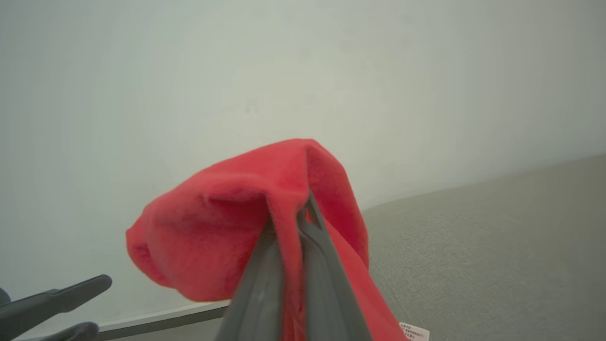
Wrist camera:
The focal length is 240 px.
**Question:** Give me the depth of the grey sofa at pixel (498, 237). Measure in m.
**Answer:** 0.323 metres.

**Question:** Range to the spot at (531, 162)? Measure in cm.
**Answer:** The depth is 66.7 centimetres.

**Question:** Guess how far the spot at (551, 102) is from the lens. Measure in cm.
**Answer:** The spot at (551, 102) sits about 60.3 centimetres away.

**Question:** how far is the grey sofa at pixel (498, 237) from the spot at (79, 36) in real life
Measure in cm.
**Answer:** Roughly 83.7 centimetres.

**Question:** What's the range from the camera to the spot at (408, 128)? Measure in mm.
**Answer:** Approximately 604 millimetres.

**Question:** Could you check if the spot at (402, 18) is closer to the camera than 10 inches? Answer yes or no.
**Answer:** No.

